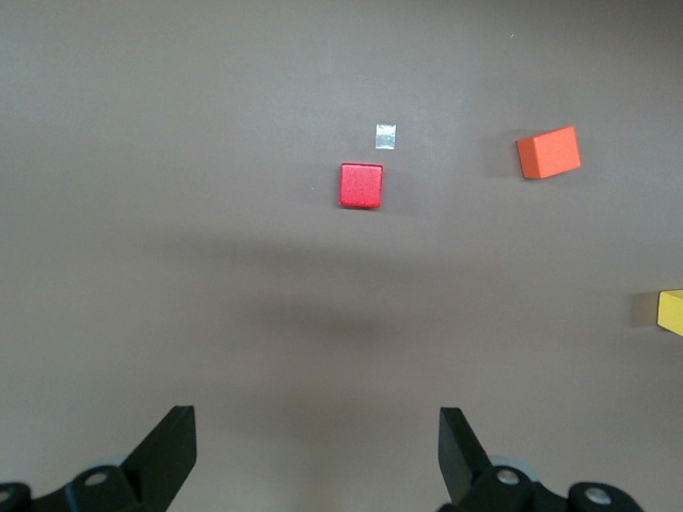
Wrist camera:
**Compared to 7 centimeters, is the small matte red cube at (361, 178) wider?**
Nope.

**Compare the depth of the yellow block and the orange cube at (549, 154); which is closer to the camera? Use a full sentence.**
Of the yellow block and the orange cube at (549, 154), the lower depth value goes to the orange cube.

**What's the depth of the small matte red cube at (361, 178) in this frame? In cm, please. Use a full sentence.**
Measured from the camera, the small matte red cube at (361, 178) is 48.1 centimeters away.

